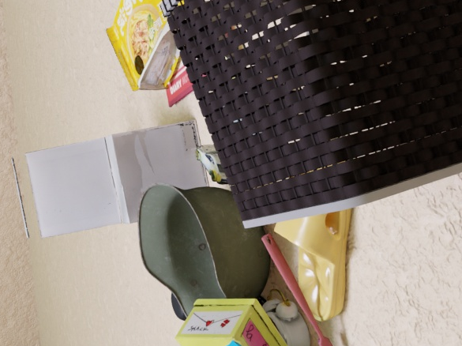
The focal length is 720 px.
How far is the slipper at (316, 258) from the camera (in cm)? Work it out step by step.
Opposite edges: (317, 215), (318, 321)
Real size across the view ≈ 14.3 cm
Apparent size = sqrt((318 - 317)^2 + (321 - 215)^2) = 106 px
Depth = focal length * real size / apparent size = 720 * 14.3 / 106 = 97.1 cm
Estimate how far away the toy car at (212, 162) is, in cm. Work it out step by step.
Opposite edges: (201, 146), (227, 185)
Real size across the view ≈ 7.9 cm
Apparent size = sqrt((227 - 201)^2 + (185 - 146)^2) = 47 px
Depth = focal length * real size / apparent size = 720 * 7.9 / 47 = 121.0 cm
